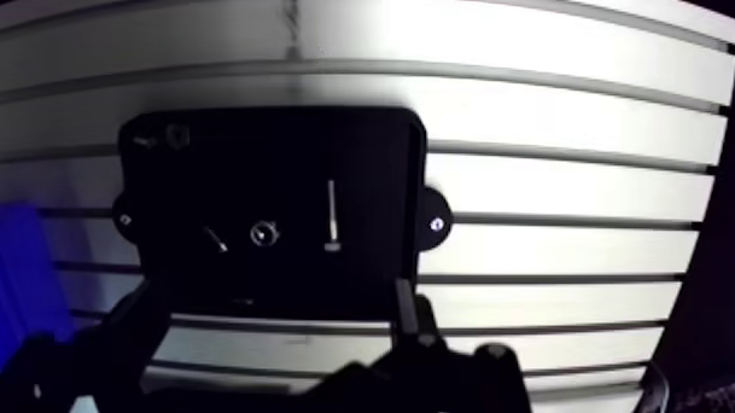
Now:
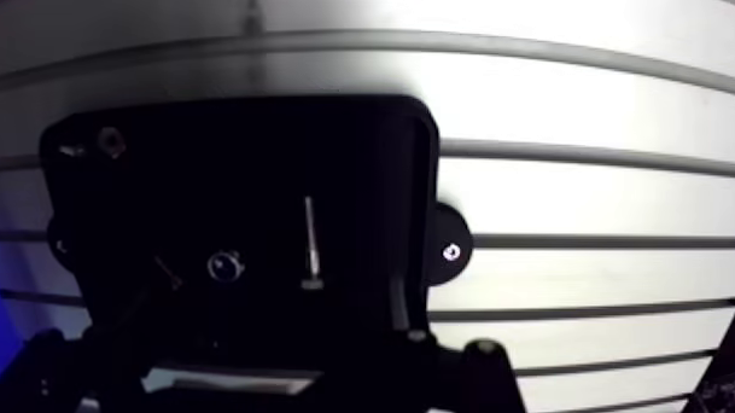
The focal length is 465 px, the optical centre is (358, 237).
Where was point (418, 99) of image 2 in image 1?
[412, 110]
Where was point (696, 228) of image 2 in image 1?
[637, 212]
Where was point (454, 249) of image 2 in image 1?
[438, 221]
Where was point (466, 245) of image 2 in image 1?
[447, 220]
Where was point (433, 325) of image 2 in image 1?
[424, 286]
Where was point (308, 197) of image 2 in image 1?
[331, 180]
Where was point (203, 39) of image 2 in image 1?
[255, 61]
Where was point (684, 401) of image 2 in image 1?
[643, 368]
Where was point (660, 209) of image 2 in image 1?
[604, 195]
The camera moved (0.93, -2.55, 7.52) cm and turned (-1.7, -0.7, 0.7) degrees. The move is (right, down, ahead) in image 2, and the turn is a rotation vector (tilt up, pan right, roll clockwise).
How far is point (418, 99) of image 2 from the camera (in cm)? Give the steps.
In image 1: (412, 110)
Lens distortion: small
With the camera's turn undone = (412, 110) rotated by (1.7, 0.7, -0.7) degrees = (417, 94)
Disparity in y = 94 − 99 = -5 px, too small to triangulate
Depth ≈ 20.0 cm
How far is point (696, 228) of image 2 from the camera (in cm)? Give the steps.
In image 1: (637, 212)
Lens distortion: too large to triangulate
Depth ≈ 22.6 cm
